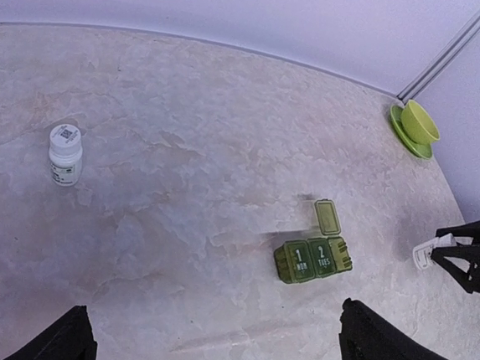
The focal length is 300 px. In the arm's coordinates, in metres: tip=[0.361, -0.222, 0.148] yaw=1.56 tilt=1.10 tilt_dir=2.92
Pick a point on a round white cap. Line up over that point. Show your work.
Round white cap: at (65, 136)
Going straight down, the gripper lands at: (148, 339)
Offset right in the image: about -0.088 m
Offset up in the image: about 0.135 m
Image right, in the arm's axes = (cos(yaw), sin(yaw)) = (cos(1.56), sin(1.56)) = (0.011, 1.000)
Image up, in the arm's axes = (-sin(yaw), cos(yaw)) = (-1.000, 0.011)
Move = offset right * image right + offset up * image up = -0.088 * (0.011, 1.000) + 0.135 * (-1.000, 0.011) = (-0.136, -0.087) m
New position = tip + move = (0.361, -0.222) + (-0.136, -0.087) = (0.225, -0.309) m
Length of the move = sqrt((-0.136)^2 + (-0.087)^2) = 0.161 m
Lined up before the move (within 0.02 m)? 0.161 >= 0.02, so no
